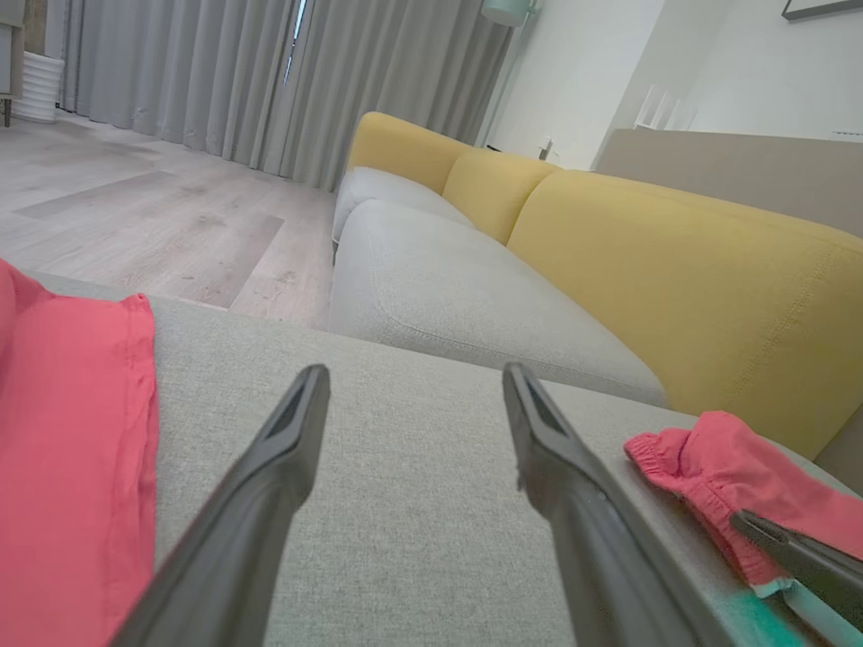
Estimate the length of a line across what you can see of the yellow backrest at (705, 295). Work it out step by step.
True size ≈ 40.4 cm
Endpoints: (669, 398), (739, 205)
Size in the image = √((739 − 669)² + (398 − 205)²) = 205 px
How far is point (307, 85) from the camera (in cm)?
316.2
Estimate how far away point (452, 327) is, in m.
0.658
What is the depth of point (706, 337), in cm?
77.8
